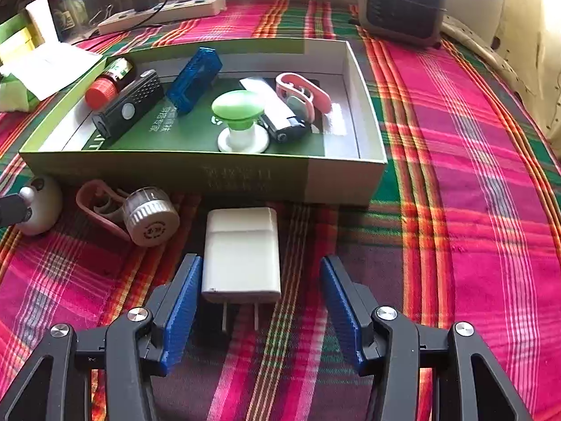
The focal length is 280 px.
Prompt: Pushed sideways the long way to the frame's border, which border does the silver ribbed round cap near (151, 217) hit, right or left?
Response: Right.

Prompt: With the camera held level facing north, which way from centre lies the shallow green cardboard box near (193, 172), east or west?
Response: West.

Prompt: If the picture were flipped upside down, would the white rectangular plug adapter be below the red-capped small bottle near (106, 87)?
Response: No.

Prompt: To put the red-capped small bottle near (106, 87) at the image centre by turning the camera, should the camera turn left or right?
Response: Left.

Prompt: Looking from the camera, on which side of the white rectangular plug adapter would you find the silver ribbed round cap near (151, 217), right or left?
Response: Left.

Prompt: If the pink plastic clip were pushed straight toward the green-topped white mushroom-shaped knob, which way would it move from the camera's view, right or left?
Response: Right.

